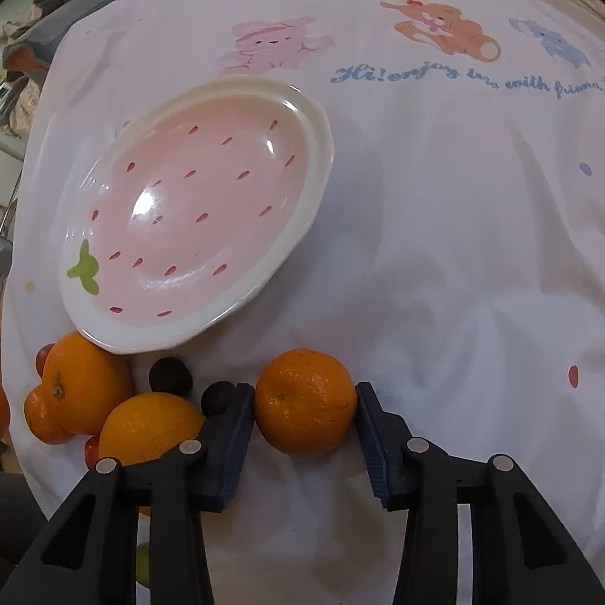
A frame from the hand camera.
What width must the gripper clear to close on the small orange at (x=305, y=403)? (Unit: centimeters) 3.9
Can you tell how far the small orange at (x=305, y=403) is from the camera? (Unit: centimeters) 10.1
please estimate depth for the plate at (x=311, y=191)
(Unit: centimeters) 12.7
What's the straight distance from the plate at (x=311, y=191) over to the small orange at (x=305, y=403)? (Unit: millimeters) 93
